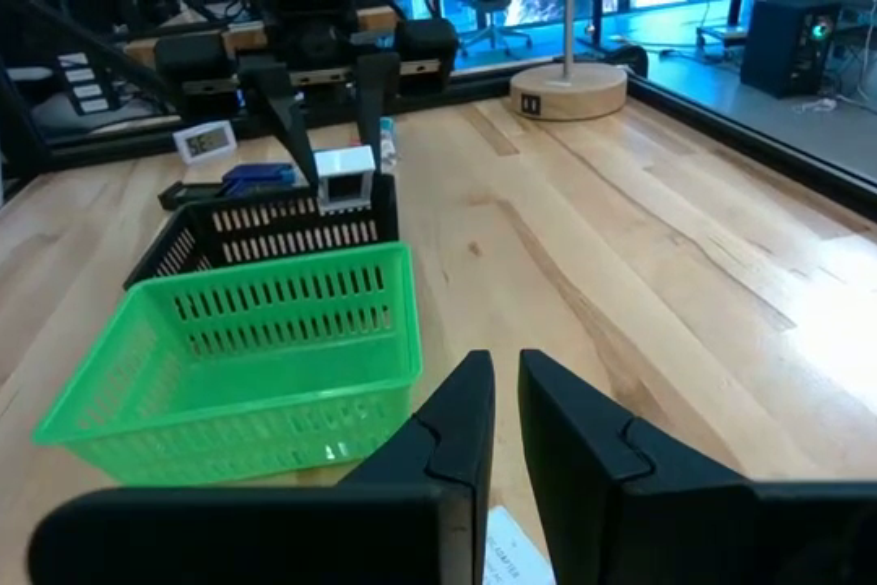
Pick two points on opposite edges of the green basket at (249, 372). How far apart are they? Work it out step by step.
Real size ≈ 15.2 cm
Edge pixels: (58, 399), (419, 344)
Size in the image = sqrt((419 - 58)^2 + (399 - 344)^2) = 365 px
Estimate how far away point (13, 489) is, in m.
0.25
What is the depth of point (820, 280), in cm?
32.6
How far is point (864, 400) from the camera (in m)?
0.25
